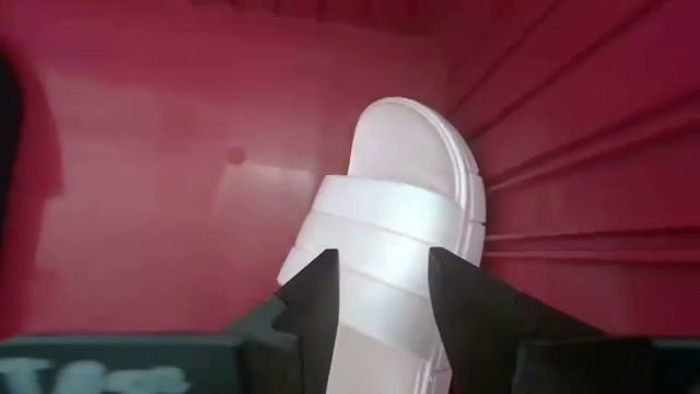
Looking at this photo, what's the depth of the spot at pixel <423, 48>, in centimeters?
It's 27.4 cm away.
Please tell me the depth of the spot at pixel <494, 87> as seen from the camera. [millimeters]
The camera is 191 mm from the spot at pixel <494, 87>.
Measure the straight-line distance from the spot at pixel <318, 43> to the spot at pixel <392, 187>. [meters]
I get 0.161 m.
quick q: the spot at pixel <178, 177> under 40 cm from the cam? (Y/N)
Y
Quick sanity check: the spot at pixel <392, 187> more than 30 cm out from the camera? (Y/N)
N
